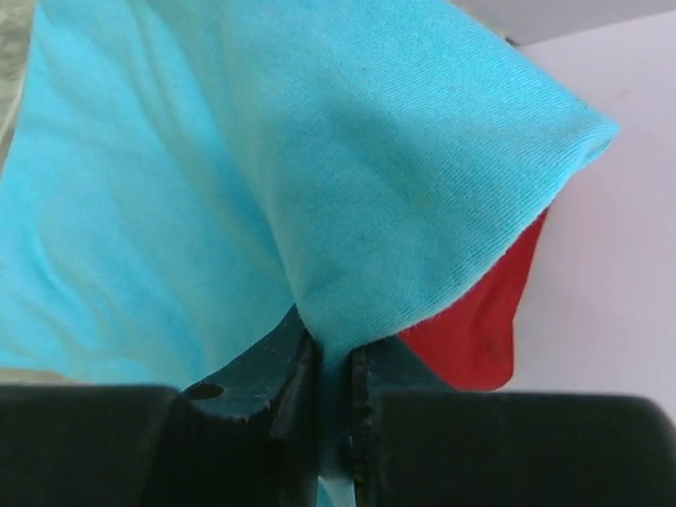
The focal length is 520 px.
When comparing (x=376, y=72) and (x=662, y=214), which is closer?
(x=376, y=72)

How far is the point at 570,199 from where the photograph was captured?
44.2cm

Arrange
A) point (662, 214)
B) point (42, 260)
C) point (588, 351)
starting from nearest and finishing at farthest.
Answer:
1. point (42, 260)
2. point (662, 214)
3. point (588, 351)

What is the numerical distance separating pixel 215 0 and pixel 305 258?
80 millimetres

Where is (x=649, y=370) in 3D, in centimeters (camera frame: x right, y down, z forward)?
(23.6, 8.9, 38.3)

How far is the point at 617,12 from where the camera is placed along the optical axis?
0.405 m

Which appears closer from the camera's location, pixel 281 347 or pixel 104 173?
pixel 281 347

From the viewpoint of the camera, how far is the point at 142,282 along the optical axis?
0.630 ft

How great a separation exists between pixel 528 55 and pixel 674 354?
300 mm

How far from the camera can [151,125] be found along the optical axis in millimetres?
174

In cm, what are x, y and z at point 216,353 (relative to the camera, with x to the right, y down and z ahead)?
(-4.2, 3.4, 18.2)

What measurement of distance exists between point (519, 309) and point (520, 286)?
38 mm

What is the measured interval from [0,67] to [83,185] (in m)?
0.096

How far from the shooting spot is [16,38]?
0.242 metres

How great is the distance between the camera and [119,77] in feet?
0.574

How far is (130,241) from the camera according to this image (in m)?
0.191

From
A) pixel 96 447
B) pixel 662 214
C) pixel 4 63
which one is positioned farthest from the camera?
pixel 662 214

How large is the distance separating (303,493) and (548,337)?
42.2 cm

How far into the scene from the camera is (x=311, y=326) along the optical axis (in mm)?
107

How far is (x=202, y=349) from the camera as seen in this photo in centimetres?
18.5

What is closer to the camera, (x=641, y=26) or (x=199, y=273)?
(x=199, y=273)

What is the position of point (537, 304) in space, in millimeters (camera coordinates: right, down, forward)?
(180, 46, 458)
